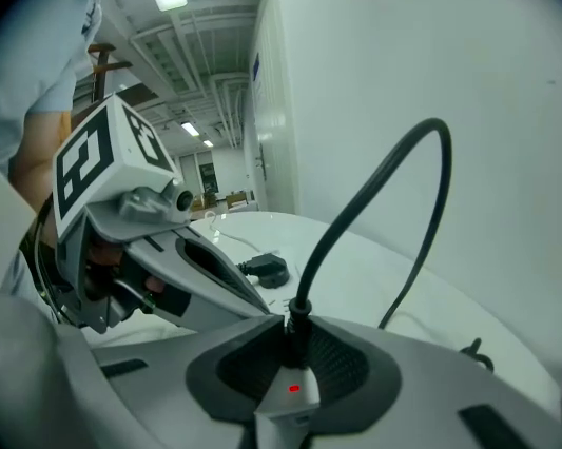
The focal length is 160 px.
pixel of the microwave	not in the image
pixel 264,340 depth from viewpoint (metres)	0.078
